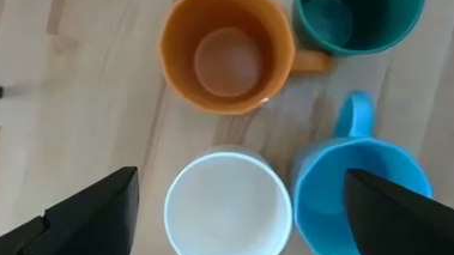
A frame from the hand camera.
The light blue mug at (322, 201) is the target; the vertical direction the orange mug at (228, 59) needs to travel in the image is down.
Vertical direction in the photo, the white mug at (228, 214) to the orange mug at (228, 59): up.
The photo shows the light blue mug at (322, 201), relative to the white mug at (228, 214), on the right.
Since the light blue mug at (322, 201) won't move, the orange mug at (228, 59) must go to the right in the image to meet it.
